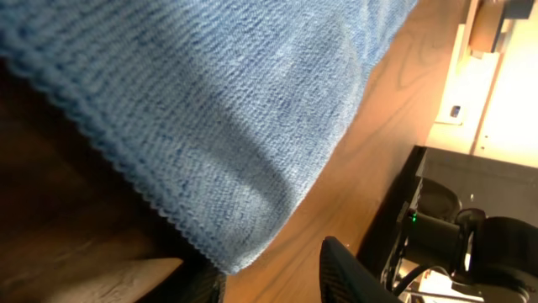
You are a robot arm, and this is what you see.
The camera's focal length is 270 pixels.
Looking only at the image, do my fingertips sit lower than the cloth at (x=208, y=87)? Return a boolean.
true

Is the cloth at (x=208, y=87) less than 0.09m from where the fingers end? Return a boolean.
true

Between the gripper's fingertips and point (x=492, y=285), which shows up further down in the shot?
point (x=492, y=285)

